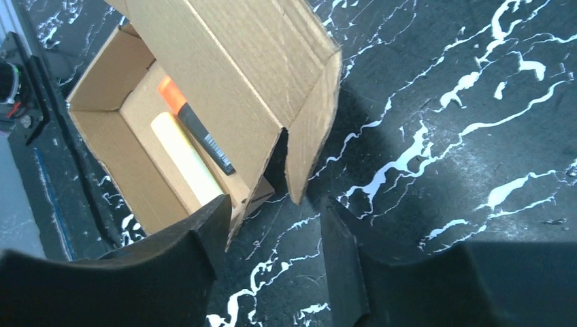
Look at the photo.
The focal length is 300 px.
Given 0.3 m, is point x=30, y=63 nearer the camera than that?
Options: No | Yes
No

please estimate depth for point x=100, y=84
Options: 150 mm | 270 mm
270 mm

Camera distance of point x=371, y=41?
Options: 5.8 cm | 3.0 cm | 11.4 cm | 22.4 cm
22.4 cm

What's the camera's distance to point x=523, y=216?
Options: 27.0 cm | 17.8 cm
17.8 cm

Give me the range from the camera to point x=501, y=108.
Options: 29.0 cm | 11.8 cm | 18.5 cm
18.5 cm

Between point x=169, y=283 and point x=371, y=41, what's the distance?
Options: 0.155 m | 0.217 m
0.217 m

